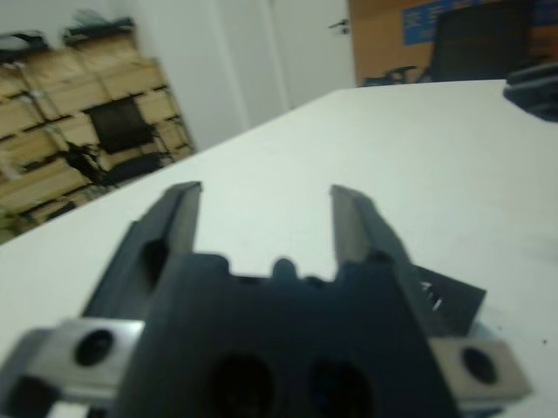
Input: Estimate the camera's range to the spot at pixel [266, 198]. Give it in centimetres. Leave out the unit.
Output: 35.7
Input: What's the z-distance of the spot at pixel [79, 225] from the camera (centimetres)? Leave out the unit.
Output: 47.5
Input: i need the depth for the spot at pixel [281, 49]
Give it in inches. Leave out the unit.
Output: 82.0
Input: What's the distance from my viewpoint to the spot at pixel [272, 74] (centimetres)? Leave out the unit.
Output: 224.3
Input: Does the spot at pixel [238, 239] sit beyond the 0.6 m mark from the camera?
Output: no
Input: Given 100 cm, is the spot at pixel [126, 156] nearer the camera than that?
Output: no
